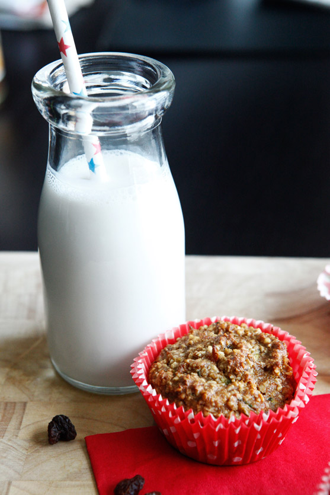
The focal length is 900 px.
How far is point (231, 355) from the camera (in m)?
0.344
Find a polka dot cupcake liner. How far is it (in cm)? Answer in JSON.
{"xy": [221, 428], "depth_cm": 32.2}
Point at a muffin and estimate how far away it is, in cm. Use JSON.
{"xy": [232, 418], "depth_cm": 32.3}
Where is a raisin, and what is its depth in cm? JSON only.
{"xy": [61, 429], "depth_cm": 35.4}
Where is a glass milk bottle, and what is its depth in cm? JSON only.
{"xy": [108, 221], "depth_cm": 34.8}
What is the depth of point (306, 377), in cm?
34.7
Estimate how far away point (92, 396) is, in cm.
38.0
